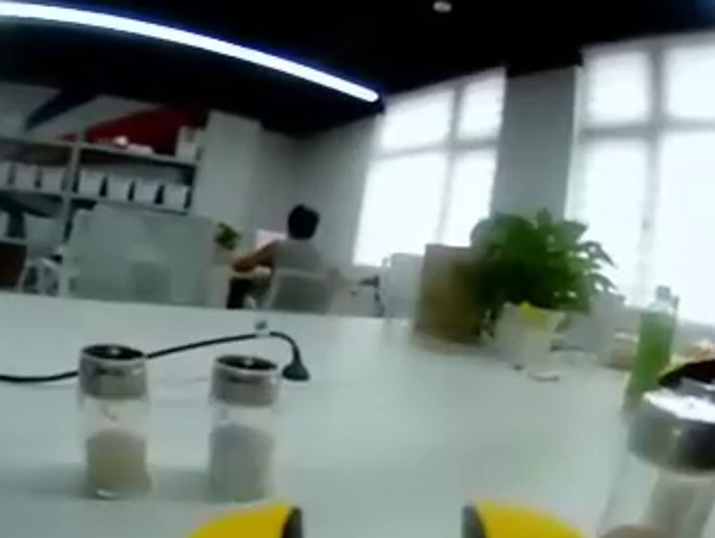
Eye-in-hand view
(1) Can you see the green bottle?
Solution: yes
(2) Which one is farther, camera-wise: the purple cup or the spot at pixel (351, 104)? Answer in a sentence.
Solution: I don't see any purple cup in this image.
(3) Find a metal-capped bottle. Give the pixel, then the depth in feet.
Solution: (666, 493), 0.5 ft
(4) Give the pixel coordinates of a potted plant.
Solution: (536, 275)
